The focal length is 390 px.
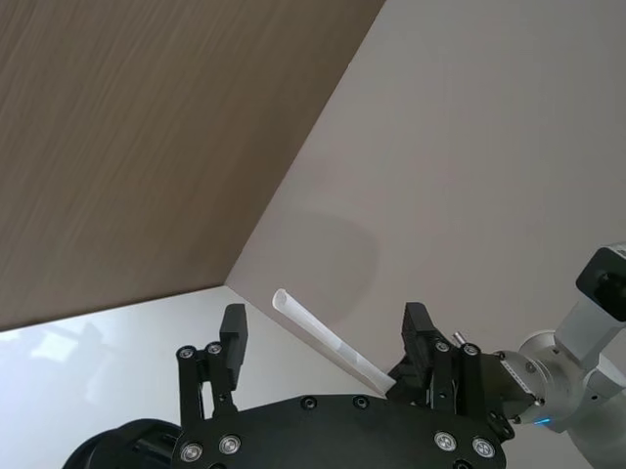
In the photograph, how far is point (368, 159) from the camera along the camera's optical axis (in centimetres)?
71.3

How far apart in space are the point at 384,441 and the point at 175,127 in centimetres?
39.7

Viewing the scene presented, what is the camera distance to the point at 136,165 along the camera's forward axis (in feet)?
1.345

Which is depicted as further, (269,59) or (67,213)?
(269,59)

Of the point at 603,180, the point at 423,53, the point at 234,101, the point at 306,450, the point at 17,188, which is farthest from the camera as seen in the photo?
the point at 423,53

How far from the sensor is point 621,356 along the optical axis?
609mm

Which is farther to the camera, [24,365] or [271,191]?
[271,191]

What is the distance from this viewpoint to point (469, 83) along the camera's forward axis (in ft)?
2.109

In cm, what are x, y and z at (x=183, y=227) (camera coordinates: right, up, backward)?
(-18.8, 1.3, -56.3)

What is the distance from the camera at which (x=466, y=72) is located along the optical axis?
643mm

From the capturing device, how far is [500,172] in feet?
2.109

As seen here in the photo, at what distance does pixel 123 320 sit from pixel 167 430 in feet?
1.045

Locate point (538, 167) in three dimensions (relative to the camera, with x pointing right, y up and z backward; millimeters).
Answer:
(370, 112, -623)

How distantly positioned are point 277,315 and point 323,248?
6.97 inches

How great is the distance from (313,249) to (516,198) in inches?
14.65

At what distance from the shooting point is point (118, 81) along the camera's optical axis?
1.084 ft

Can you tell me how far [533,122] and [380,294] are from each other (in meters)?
0.389

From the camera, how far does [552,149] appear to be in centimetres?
61.4

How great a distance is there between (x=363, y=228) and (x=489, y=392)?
48.1 centimetres

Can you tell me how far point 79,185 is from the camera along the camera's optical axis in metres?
0.362

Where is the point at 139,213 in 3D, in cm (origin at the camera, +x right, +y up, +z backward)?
(-20.7, 2.7, -45.9)

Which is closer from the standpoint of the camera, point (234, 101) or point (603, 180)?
point (234, 101)

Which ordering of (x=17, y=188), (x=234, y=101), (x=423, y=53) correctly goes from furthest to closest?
(x=423, y=53)
(x=234, y=101)
(x=17, y=188)
